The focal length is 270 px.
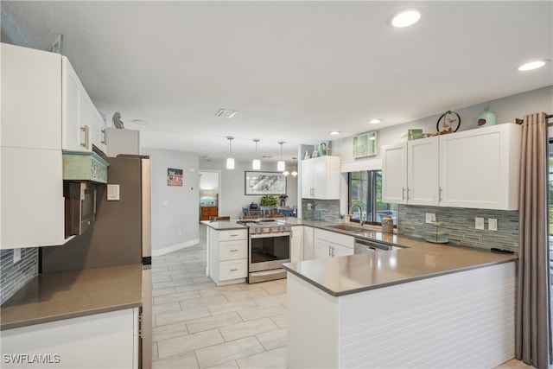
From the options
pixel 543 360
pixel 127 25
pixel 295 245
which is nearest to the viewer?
pixel 127 25

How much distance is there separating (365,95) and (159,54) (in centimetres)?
181

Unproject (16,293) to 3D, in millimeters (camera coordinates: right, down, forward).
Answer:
(-1496, 627, 1571)

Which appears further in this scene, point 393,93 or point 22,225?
point 393,93

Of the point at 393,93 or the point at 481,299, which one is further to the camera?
the point at 393,93

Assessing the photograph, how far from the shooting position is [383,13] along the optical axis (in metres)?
1.38

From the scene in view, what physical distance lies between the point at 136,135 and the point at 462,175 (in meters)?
3.26

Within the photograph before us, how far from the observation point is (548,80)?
2221mm

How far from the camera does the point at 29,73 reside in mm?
1224

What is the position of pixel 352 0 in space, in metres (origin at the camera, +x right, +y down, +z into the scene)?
(0.36, -0.87, 1.28)

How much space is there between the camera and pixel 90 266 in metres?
2.17

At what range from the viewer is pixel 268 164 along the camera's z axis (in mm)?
10219

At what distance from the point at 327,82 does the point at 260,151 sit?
489 cm

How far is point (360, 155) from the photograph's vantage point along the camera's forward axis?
4.34m

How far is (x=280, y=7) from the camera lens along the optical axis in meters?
1.33

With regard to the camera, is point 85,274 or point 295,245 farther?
point 295,245

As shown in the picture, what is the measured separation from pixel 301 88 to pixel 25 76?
1849 millimetres

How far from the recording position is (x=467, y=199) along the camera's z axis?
264 cm

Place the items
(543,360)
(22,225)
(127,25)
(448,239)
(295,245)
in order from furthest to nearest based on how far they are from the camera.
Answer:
1. (295,245)
2. (448,239)
3. (543,360)
4. (127,25)
5. (22,225)

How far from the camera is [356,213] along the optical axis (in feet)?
15.1

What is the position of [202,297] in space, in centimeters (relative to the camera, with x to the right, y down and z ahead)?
(-100, 153, 368)

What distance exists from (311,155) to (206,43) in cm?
398

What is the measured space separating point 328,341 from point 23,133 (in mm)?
1882
